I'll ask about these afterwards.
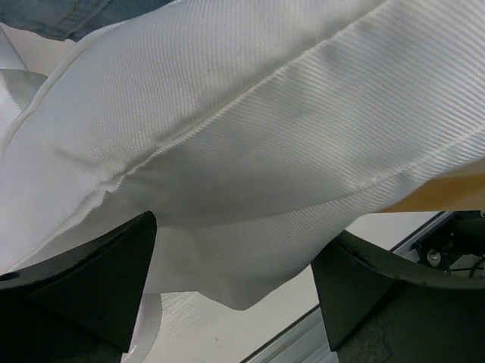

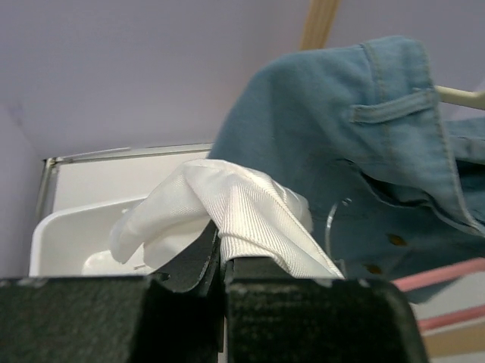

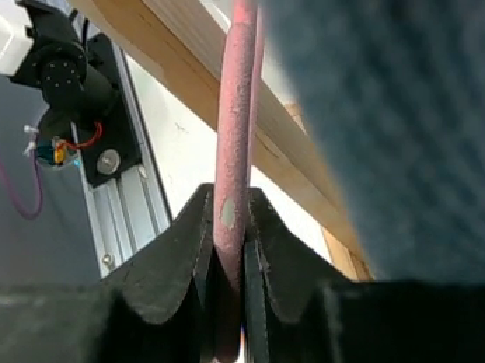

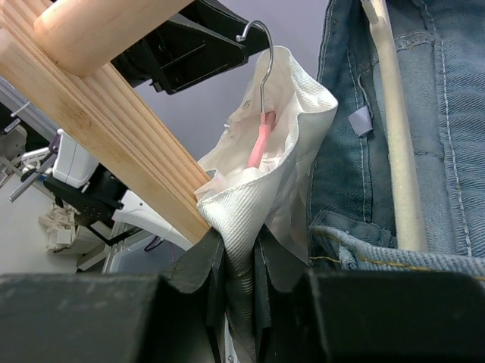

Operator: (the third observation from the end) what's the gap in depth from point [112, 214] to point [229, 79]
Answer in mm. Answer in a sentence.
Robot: My estimate is 159 mm.
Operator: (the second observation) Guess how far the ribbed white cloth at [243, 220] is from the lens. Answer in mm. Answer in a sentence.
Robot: The depth is 99 mm.
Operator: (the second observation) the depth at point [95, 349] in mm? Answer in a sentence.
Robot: It's 29 mm away.
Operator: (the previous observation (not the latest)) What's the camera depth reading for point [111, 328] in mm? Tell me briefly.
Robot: 36 mm, roughly.
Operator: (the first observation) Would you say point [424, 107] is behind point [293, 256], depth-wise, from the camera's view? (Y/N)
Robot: N
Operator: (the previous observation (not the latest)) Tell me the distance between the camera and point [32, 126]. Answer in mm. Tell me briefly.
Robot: Looks like 690 mm.
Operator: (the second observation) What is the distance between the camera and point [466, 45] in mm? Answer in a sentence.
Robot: I'd estimate 711 mm.
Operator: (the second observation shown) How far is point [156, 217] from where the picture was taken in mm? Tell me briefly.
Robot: Looks like 149 mm.
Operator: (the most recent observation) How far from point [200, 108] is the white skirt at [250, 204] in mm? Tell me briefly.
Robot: 666 mm or so.
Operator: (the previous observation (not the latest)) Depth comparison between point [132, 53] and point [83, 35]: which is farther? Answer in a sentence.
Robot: Point [83, 35], it's more distant.
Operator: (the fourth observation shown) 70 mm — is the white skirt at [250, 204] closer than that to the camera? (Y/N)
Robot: N
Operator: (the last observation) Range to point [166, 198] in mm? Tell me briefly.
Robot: Depth: 162 mm.
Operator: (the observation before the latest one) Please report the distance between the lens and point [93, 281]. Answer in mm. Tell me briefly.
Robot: Looks like 580 mm.
